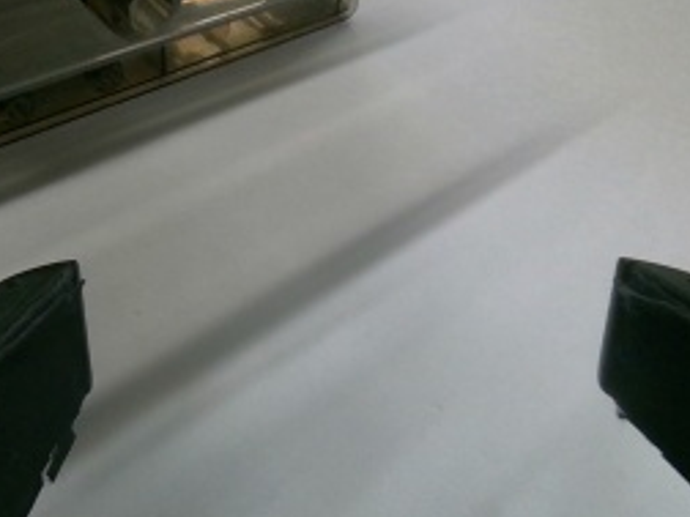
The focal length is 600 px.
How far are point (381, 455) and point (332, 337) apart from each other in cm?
2.9

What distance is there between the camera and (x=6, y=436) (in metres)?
0.06

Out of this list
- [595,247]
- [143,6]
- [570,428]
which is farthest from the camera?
[595,247]

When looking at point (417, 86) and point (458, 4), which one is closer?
point (417, 86)

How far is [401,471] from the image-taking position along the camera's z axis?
0.419 ft

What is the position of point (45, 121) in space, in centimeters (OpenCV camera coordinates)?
(-8.7, -4.0, 16.4)

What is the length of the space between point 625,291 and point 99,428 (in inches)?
3.94

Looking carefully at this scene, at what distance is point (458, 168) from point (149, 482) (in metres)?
0.13

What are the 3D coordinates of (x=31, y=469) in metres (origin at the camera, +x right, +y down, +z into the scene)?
(-0.038, 0.026, 0.068)

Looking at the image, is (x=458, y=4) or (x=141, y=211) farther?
(x=458, y=4)

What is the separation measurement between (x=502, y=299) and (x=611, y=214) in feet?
0.18

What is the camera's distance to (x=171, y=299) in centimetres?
14.0

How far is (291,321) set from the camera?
143 millimetres

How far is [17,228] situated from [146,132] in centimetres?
4.8

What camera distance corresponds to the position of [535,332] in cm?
15.7

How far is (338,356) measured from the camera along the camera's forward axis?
140mm

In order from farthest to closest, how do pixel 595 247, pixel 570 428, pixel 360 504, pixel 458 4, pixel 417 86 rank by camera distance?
pixel 458 4
pixel 417 86
pixel 595 247
pixel 570 428
pixel 360 504

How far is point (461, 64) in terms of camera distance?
0.22 meters

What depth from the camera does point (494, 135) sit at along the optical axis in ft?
0.66

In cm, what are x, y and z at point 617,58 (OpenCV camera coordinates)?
(10.6, -7.8, 24.4)

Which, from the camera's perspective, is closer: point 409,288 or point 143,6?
point 143,6

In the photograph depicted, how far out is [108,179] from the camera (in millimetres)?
158

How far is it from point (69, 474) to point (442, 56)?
18.4 cm
